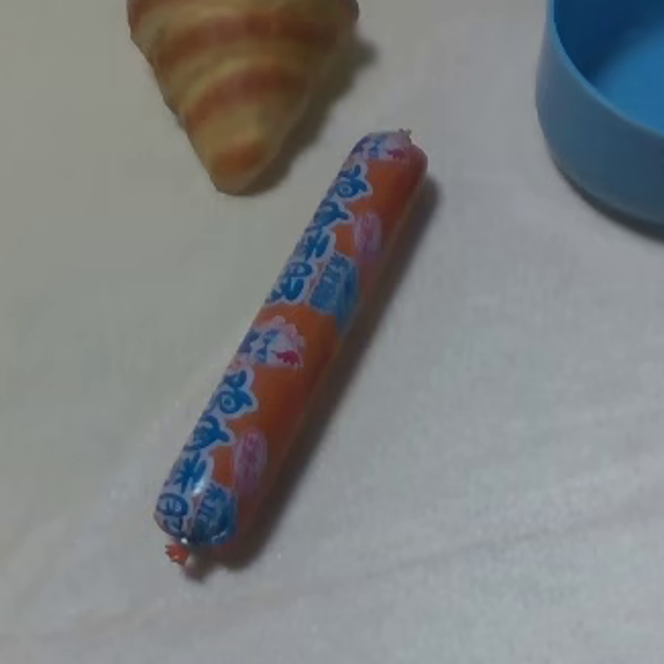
Is the sausage lost if only the left half of the frame is kept? no
Would the sausage appear on the left or right if this photo were shown mirrored? right
